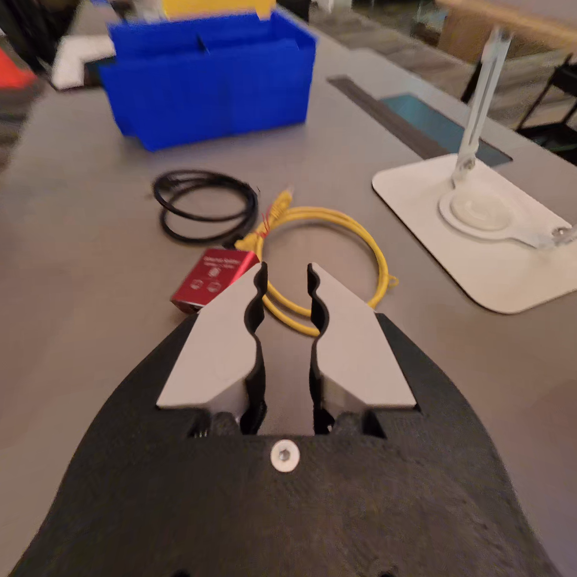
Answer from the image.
Judging by eye, the small red switch @ (215,276) is 20.9 cm from the camera.
Between the spot at pixel (121,9) and the spot at pixel (114,33), the object deeper in the scene is the spot at pixel (121,9).
Of the blue bin @ (212,84) and the spot at pixel (306,14), the more distant from the viewpoint is the spot at pixel (306,14).
Comparing the spot at pixel (255,37) and the spot at pixel (486,456), the smaller distance from the camera belongs to the spot at pixel (486,456).
In camera coordinates, the spot at pixel (537,407) has a depth of 17.7 cm.
The spot at pixel (246,251) is at a depth of 21.8 cm.
The distance from the small red switch @ (215,276) to the blue bin @ (212,84) is 29.3 cm.
